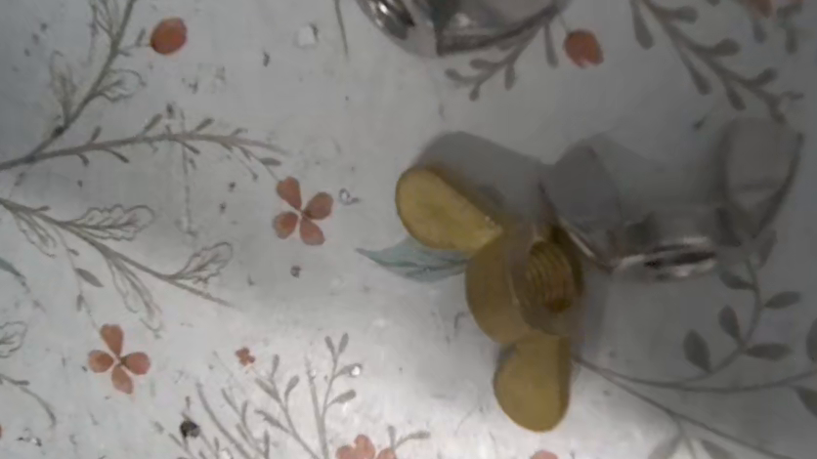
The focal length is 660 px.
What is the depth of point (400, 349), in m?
0.13
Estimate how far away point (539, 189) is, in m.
0.11
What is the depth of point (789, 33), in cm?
10.0
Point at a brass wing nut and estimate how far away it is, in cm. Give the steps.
Location: (528, 376)
Endpoints: (468, 305), (572, 250)
Size in the image = √((572 − 468)² + (305 − 250)²) = 118 px
Physical size ≈ 1.9 cm
Distance = focal length × physical size / size in the image = 660 × 1.9 / 118 = 10.6 cm
